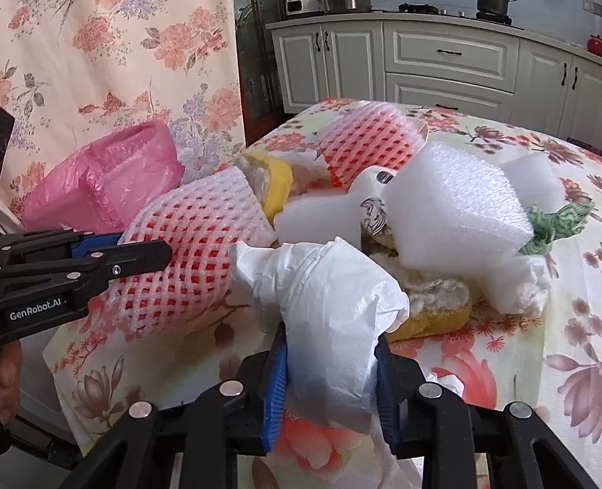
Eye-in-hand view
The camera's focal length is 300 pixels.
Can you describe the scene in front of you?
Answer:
A pile of soft, mostly white items, including crumpled plastic, foam netting and foam wrap, sits on a table covered with a floral cloth. Black gripper jaws in the foreground are around a crumpled white plastic item, and another black gripper reaches in from the left. Behind the table are a floral curtain and pale kitchen cabinets with dark handles.
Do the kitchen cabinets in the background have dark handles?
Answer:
Yes, the pale cabinets have dark handles.
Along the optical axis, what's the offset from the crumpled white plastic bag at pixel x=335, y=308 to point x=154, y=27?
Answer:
approx. 0.364 m
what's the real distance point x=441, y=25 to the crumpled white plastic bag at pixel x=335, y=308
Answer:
approx. 1.704 m
